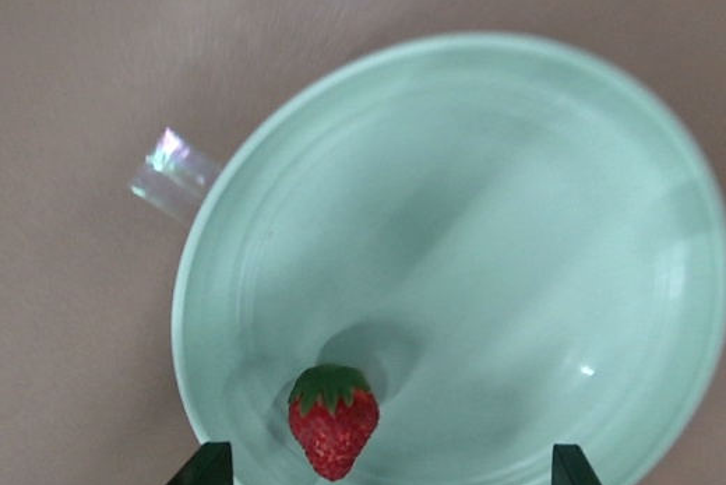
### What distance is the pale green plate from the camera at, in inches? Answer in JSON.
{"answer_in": 7.9}

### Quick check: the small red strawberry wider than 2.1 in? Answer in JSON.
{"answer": false}

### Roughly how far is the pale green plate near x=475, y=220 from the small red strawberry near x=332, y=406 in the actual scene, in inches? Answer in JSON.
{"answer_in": 3.2}

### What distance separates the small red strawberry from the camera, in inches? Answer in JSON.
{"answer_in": 7.1}

